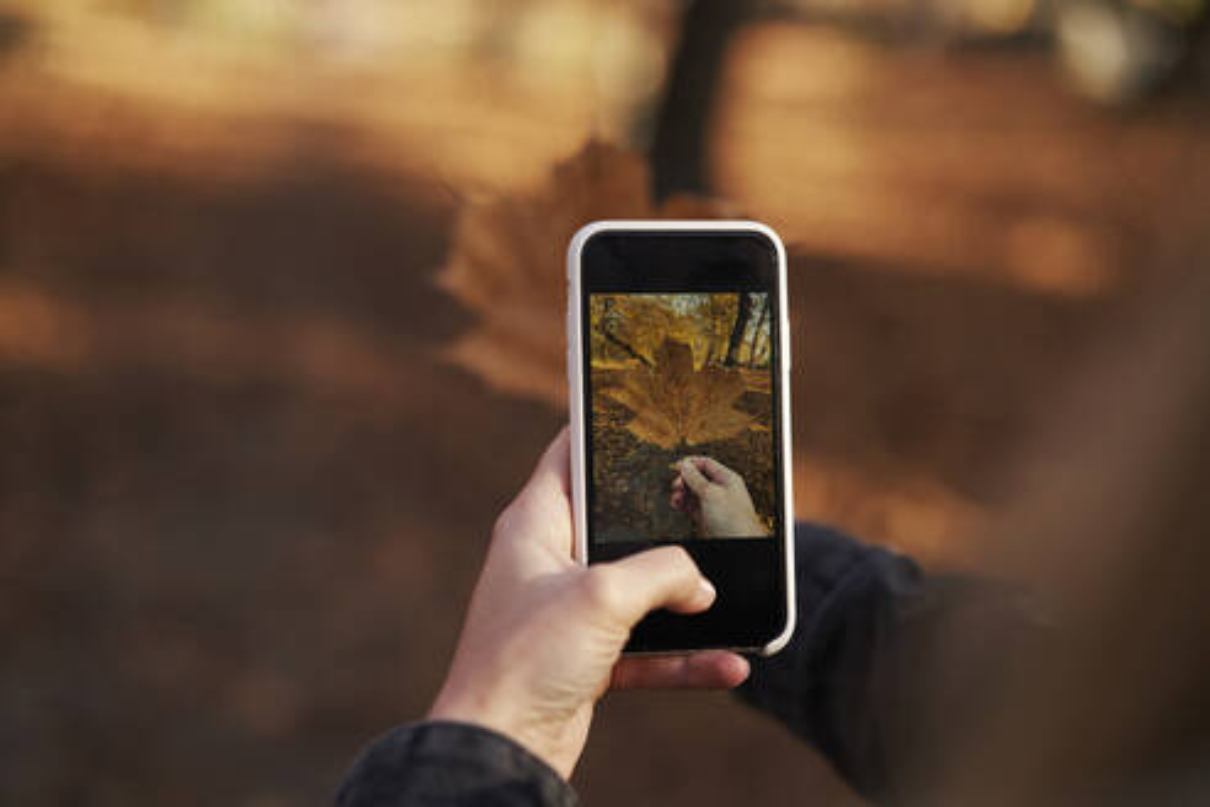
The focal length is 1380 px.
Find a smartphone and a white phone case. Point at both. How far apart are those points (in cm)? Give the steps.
Smartphone: pixel (687, 419), depth ≈ 45.7 cm
White phone case: pixel (579, 387), depth ≈ 45.8 cm
Gap across the image ≈ 3.7 cm
Depth gap = 45.8 - 45.7 = 0.1 cm
Straight-line distance = √(gap across the image² + depth gap²) = √(3.7² + 0.1²) = 3.7 cm
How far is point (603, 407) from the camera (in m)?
0.46
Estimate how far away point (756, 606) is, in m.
0.46
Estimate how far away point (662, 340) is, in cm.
46.0
